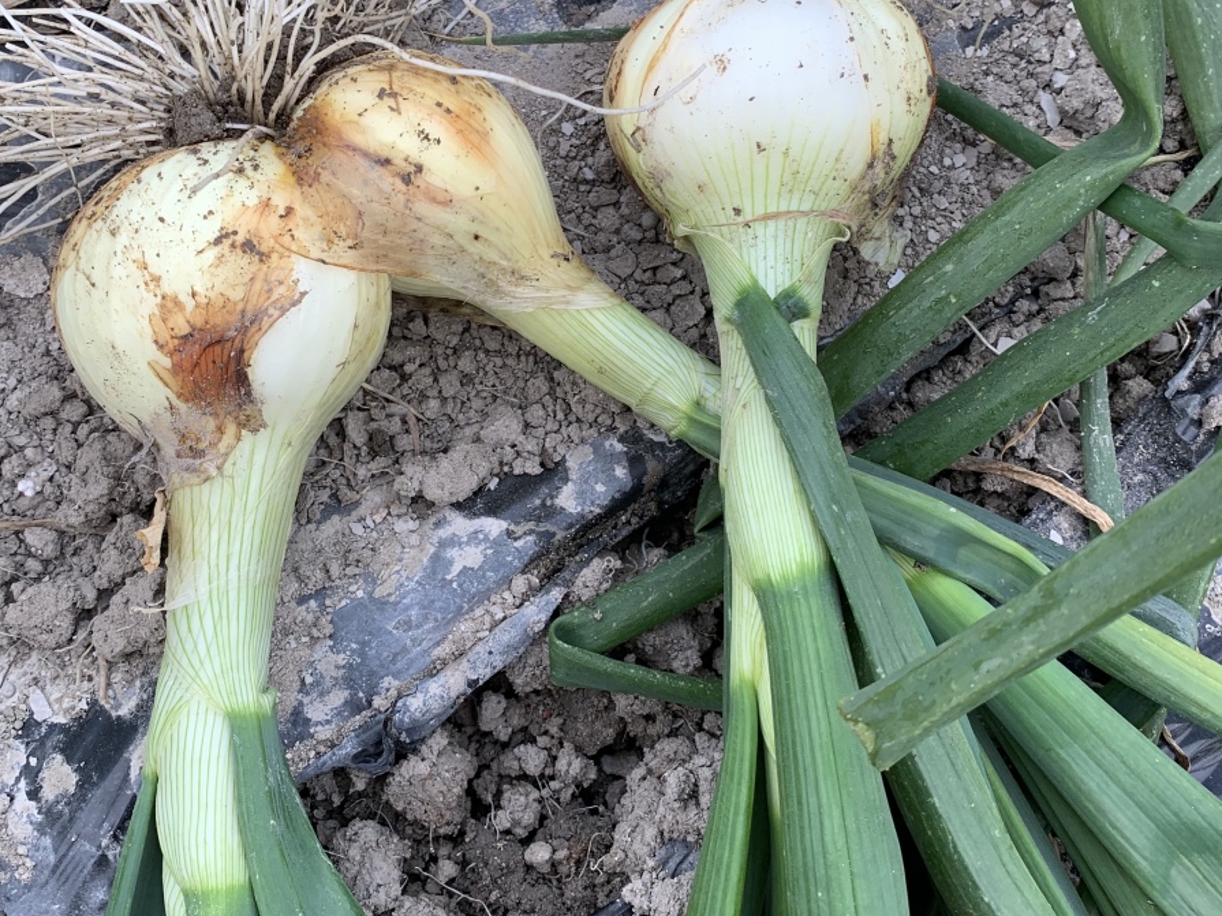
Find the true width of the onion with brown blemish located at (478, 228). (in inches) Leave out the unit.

1.9

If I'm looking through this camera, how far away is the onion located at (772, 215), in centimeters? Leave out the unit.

46.6

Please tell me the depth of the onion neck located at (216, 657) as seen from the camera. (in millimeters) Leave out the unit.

461

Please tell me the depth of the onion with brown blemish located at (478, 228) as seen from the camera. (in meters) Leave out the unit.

0.464

